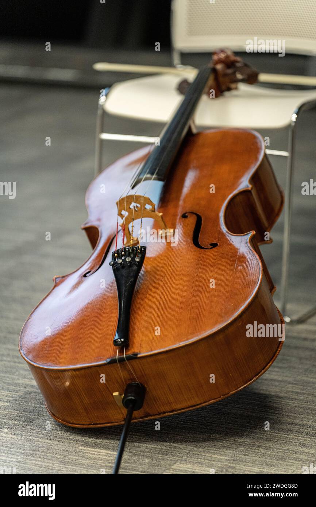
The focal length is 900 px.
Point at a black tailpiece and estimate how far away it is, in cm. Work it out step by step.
Position in the image: (126, 286)
Edges: (119, 345), (128, 247)
Span in the image = sqrt((128 - 119)**2 + (345 - 247)**2) = 98 px
Physical span ~ 16.6 cm
Distance from the camera = focal length * physical span / span in the image = 900 * 16.6 / 98 = 152.4 cm
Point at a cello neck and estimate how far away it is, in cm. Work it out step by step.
Position in the image: (174, 132)
Edges: (133, 187), (210, 67)
Span in the image = sqrt((210 - 133)**2 + (187 - 67)**2) = 143 px
Physical span ~ 30.2 cm
Distance from the camera = focal length * physical span / span in the image = 900 * 30.2 / 143 = 190.1 cm
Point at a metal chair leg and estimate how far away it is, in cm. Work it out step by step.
Position in the image: (99, 131)
Edges: (96, 175), (105, 88)
Span in the image = sqrt((105 - 96)**2 + (175 - 88)**2) = 87 px
Physical span ~ 22.4 cm
Distance from the camera = focal length * physical span / span in the image = 900 * 22.4 / 87 = 231.7 cm
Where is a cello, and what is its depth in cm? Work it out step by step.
Position in the image: (165, 275)
Edges: (116, 470), (253, 72)
Span in the image = sqrt((253 - 116)**2 + (470 - 72)**2) = 421 px
Physical span ~ 71.2 cm
Distance from the camera = focal length * physical span / span in the image = 900 * 71.2 / 421 = 152.2 cm
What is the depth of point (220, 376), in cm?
145.4
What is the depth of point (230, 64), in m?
2.249
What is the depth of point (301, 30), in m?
2.386
